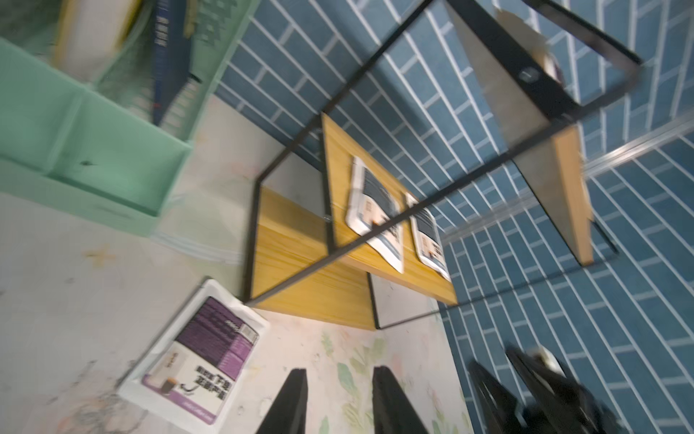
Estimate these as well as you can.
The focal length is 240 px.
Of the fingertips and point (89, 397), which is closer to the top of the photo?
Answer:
The fingertips.
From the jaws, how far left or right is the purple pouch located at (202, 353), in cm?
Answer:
Left by 14.9 cm.
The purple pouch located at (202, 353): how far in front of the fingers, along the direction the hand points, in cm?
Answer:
11.9 cm.
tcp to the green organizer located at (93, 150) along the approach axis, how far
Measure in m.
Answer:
0.188 m.
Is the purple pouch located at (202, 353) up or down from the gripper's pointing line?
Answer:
Down.
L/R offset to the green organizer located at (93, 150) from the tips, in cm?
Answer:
Left by 24.4 cm.
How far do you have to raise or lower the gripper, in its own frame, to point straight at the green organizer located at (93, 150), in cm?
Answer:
Up by 4.8 cm.
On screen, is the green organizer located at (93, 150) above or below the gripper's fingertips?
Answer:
Above.
